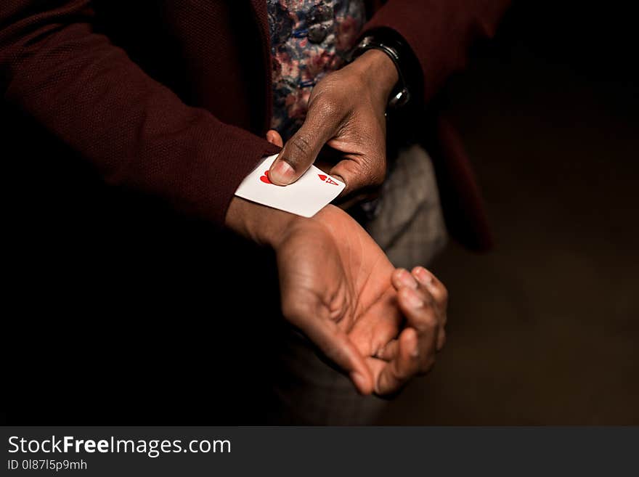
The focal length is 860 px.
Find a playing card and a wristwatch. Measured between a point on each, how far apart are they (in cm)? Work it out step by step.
Playing card: pixel (293, 192), depth ≈ 57.2 cm
Wristwatch: pixel (400, 61), depth ≈ 64.8 cm
Offset across the image ≈ 13.0 cm
Depth offset = 64.8 − 57.2 = 7.6 cm
Total distance = √(offset across the image² + depth offset²) = √(13.0² + 7.6²) = 15.1 cm
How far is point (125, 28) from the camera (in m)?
0.616
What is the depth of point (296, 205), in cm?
56.3
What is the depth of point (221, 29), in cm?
58.4
